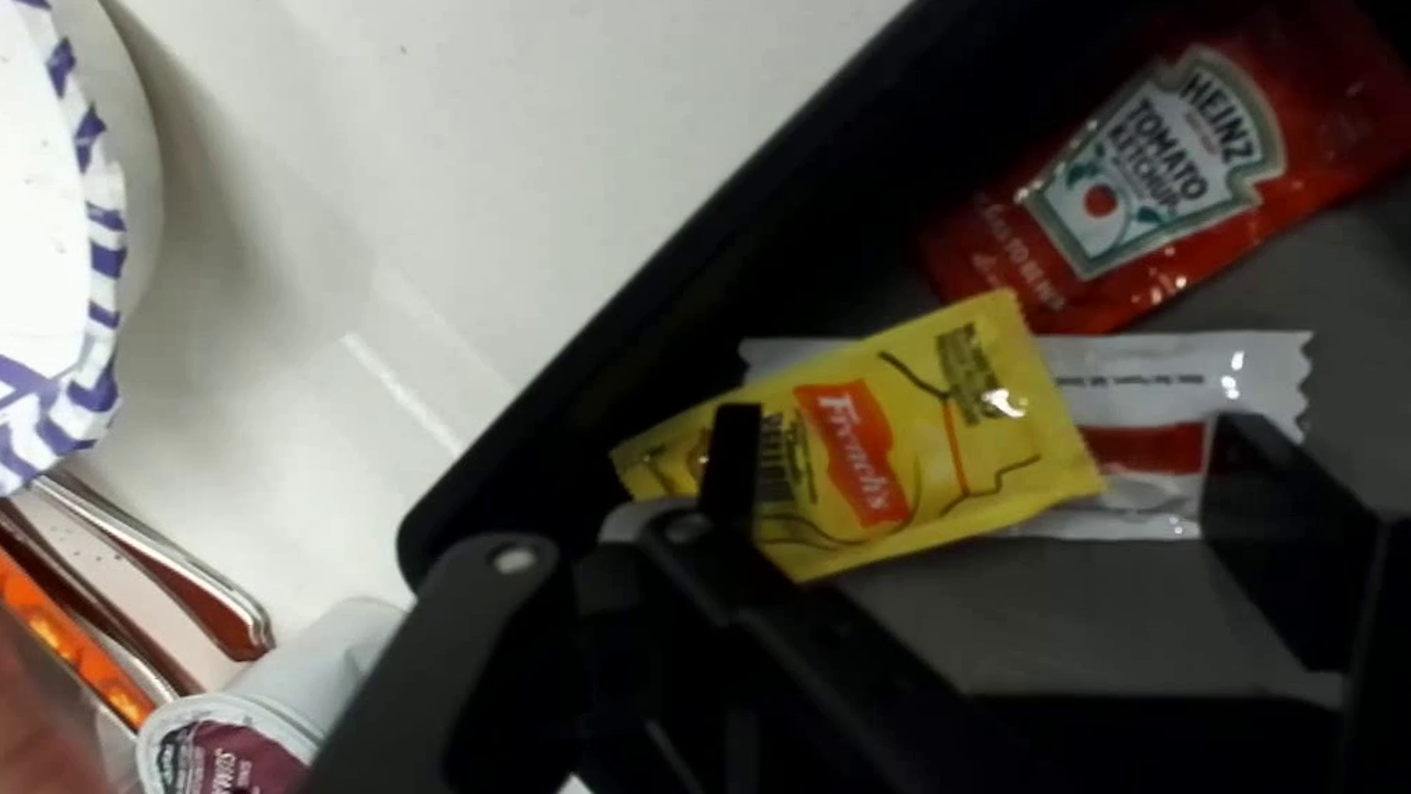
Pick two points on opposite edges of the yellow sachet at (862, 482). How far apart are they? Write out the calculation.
Actual span ≈ 3.3 cm
Edge pixels: (815, 359), (890, 556)
Span in pixels = √((890 − 815)² + (556 − 359)²) = 211 px
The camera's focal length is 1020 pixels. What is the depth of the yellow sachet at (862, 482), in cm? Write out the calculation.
Distance from the camera = focal length × actual span ÷ span in pixels = 1020 × 3.3 ÷ 211 = 16.0 cm
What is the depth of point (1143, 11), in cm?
14.5
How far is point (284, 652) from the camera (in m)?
0.223
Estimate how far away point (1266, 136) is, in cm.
14.5
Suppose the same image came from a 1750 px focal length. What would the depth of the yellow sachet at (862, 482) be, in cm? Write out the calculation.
Distance from the camera = focal length × actual span ÷ span in pixels = 1750 × 3.3 ÷ 211 = 27.4 cm
